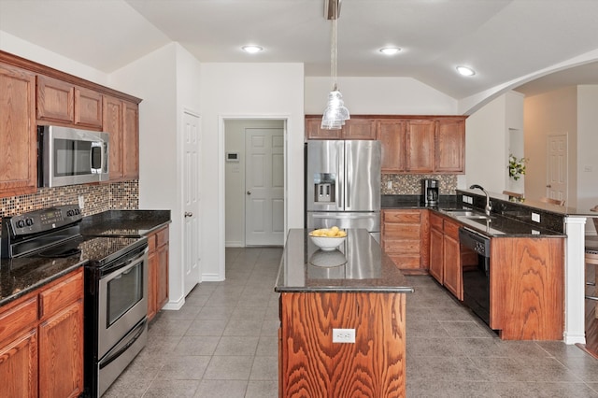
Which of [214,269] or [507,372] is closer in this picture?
[507,372]

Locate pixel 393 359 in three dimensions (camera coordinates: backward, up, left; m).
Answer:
(-2.28, -0.80, -0.48)

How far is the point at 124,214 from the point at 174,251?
1.98 ft

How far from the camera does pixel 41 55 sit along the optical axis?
3416mm

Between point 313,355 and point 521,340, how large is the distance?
2.25 meters

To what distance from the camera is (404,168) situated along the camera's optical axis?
605 centimetres

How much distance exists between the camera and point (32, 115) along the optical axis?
2.80 meters

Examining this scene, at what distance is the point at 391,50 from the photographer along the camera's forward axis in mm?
4832

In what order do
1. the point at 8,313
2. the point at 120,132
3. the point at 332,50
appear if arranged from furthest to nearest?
the point at 332,50 > the point at 120,132 > the point at 8,313

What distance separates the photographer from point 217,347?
11.7ft

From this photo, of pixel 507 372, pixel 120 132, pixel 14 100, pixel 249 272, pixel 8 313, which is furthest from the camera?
pixel 249 272

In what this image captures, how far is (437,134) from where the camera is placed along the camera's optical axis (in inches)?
238

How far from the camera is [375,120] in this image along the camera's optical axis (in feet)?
19.7

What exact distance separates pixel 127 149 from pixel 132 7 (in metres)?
1.27

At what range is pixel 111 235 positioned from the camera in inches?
139

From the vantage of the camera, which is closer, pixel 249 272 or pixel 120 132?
pixel 120 132

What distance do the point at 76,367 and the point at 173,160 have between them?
7.47 ft

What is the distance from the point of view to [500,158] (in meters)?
6.88

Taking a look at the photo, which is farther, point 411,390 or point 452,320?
point 452,320

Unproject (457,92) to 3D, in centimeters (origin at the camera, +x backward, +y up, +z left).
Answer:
(-593, 138, -206)

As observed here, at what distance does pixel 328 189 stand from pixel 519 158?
4094mm

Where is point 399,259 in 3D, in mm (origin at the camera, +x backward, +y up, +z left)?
(-5852, -775, -1291)

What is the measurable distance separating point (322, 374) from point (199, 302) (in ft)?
8.89
